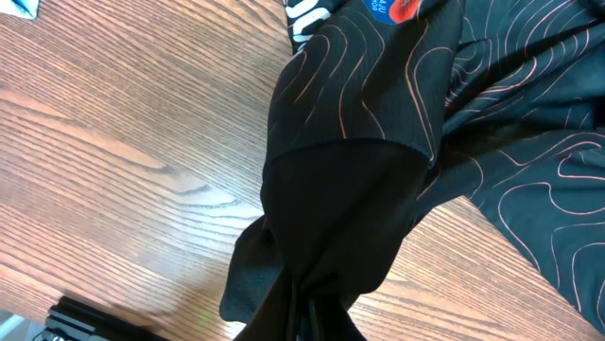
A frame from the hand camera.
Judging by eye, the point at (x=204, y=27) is 234 mm from the camera.
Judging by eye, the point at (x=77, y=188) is 290 mm from the camera.
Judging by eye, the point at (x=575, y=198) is 252 mm from the camera.
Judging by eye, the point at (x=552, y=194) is 252 mm from the camera.
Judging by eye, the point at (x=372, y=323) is 319 mm from the camera.
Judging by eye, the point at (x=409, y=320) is 314 mm from the camera.
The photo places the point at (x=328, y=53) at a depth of 208 mm.
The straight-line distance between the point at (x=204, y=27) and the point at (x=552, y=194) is 311 mm.
